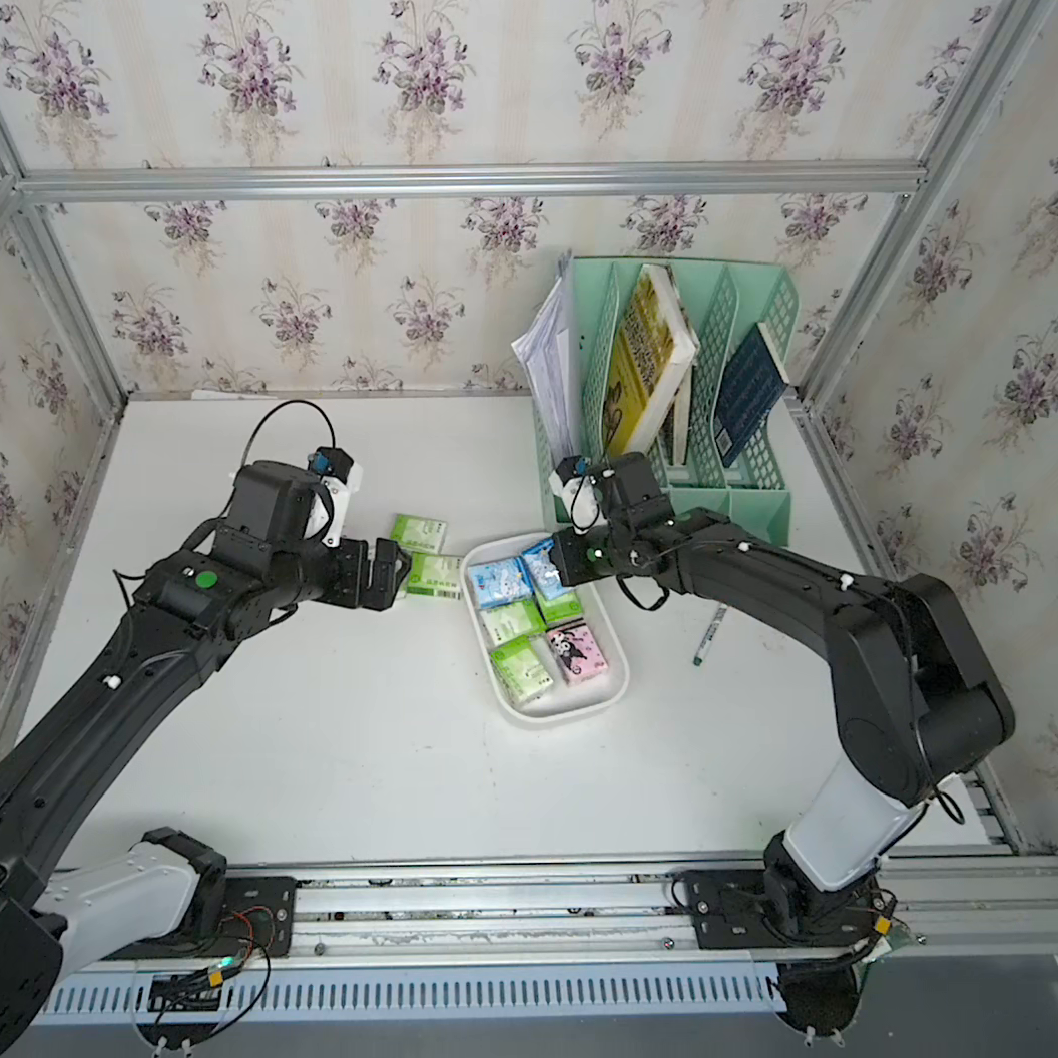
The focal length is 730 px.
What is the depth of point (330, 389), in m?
1.26
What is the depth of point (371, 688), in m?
0.93
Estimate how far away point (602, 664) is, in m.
0.90
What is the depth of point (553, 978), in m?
0.72
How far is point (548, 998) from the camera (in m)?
0.71
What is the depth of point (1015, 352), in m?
0.86
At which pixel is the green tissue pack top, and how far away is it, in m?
(412, 534), 1.025 m
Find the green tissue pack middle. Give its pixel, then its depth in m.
(512, 620), 0.932 m
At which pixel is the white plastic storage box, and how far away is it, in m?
(551, 645), 0.920 m
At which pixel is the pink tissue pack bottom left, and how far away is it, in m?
(576, 651), 0.905 m
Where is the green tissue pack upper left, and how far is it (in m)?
(567, 606), 0.943 m
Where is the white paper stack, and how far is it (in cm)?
(547, 348), 88.1 cm
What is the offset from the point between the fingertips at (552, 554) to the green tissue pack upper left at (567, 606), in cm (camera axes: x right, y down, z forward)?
1.9, 6.6, -0.5
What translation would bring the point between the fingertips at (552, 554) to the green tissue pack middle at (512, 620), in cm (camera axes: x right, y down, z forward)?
-5.3, 8.2, -1.6
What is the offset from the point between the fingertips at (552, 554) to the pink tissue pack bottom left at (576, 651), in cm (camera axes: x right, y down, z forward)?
2.3, 11.5, -4.2
